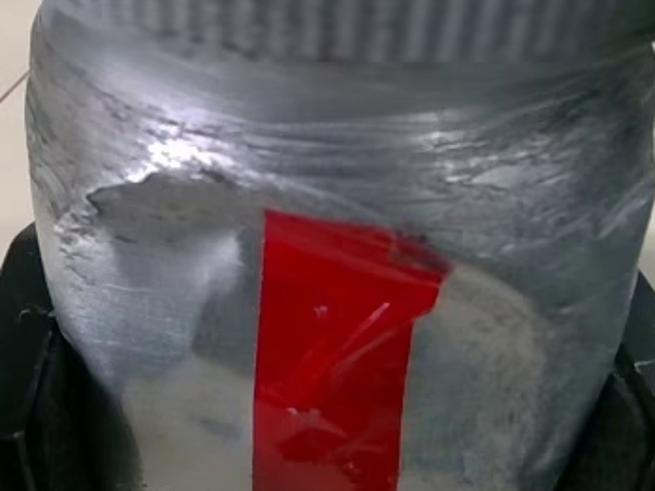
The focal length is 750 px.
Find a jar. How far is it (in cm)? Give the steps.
Location: (343, 322)
Opposite edges: (34, 188), (654, 188)
Size in the image = 654 - 34 = 620 px
True size: about 4.9 cm
Depth = focal length * true size / size in the image = 750 * 4.9 / 620 = 5.9 cm
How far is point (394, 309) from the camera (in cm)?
5.4
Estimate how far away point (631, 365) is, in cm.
6.1
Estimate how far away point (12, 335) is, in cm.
6.5
